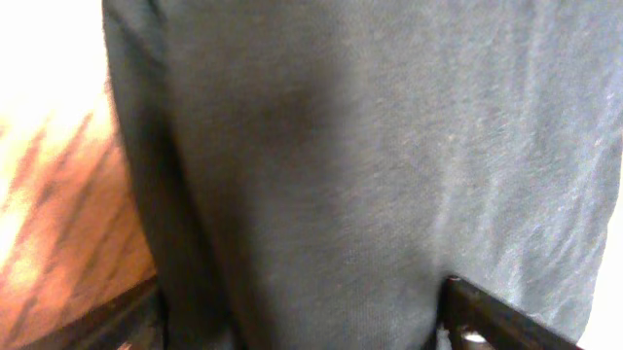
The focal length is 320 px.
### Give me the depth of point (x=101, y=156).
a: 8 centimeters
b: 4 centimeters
a

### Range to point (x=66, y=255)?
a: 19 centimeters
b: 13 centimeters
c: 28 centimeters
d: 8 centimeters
d

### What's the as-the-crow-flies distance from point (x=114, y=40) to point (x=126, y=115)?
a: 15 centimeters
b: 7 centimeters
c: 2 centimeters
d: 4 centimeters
c

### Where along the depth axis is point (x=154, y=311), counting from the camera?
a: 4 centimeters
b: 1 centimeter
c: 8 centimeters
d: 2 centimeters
c

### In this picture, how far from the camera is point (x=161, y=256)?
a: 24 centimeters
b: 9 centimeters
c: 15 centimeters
b

